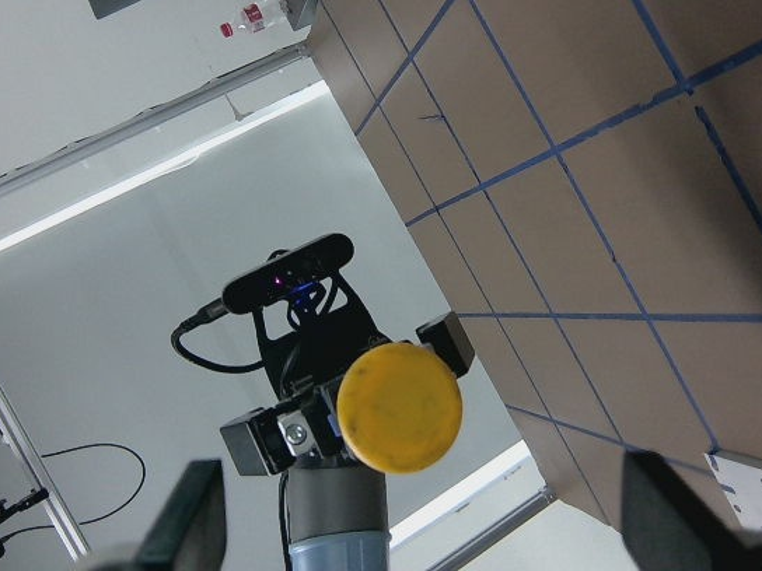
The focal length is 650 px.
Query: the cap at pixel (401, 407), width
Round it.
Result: Something like 4 centimeters.
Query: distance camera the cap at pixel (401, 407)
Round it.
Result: Somewhere near 20 centimeters.
